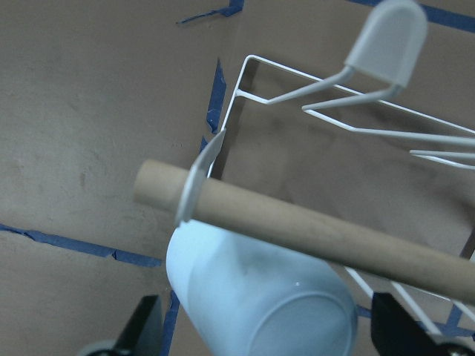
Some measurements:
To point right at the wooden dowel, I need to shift 13 mm left and 56 mm up.
